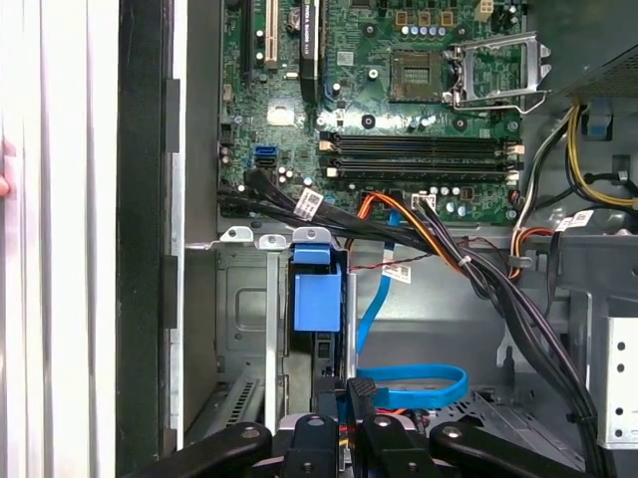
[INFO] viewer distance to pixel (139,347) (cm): 16.6
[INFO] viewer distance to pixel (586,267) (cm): 24.2
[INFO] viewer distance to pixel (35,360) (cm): 34.3
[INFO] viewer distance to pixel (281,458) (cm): 10.5
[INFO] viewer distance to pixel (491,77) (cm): 32.2
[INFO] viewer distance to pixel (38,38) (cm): 34.0
